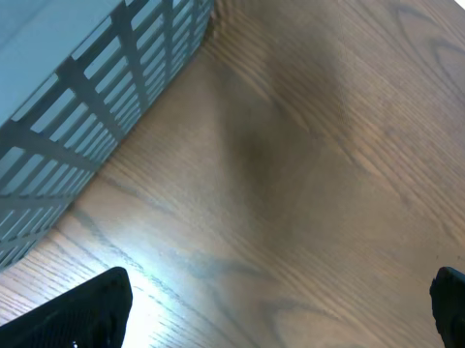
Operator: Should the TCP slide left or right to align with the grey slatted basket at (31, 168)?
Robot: left
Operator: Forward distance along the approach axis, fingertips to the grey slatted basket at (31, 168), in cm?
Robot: 9.4
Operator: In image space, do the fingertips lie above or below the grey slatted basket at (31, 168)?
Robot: below
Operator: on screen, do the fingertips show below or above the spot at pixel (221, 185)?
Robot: below
